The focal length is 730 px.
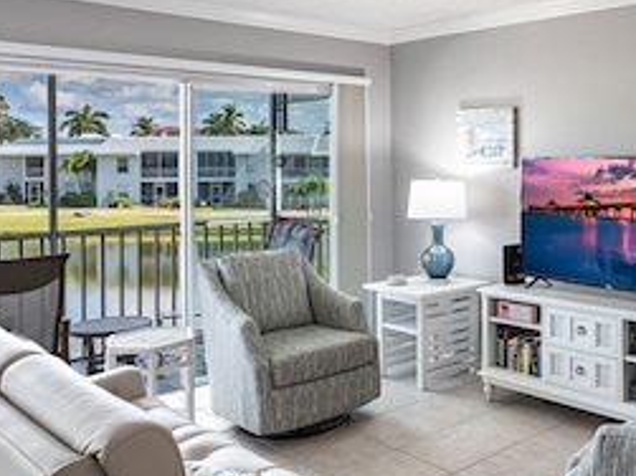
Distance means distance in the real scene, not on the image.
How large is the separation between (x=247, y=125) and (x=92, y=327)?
1.67 meters

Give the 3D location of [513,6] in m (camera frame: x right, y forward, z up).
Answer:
(1.24, 4.40, 1.47)

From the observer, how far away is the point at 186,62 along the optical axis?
182 inches

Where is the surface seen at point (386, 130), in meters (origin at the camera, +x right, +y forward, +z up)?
(0.54, 5.58, 0.83)

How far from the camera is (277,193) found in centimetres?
557

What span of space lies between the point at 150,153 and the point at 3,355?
3.26 metres

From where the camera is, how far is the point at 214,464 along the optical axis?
2479 millimetres

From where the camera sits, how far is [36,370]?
1.75 metres

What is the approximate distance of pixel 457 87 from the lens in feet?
16.3

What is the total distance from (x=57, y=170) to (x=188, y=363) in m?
1.53

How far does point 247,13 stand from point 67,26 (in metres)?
1.09

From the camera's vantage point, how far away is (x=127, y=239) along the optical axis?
17.6 feet

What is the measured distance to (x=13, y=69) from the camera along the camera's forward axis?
4156 millimetres

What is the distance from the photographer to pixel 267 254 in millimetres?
4468

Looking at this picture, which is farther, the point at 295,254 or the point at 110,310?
the point at 110,310

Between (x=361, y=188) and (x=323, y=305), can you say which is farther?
(x=361, y=188)

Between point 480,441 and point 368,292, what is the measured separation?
1690 mm

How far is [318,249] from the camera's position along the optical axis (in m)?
5.44

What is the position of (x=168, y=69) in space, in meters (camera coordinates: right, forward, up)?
(-0.87, 4.59, 1.03)

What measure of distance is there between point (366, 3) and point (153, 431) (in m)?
3.64
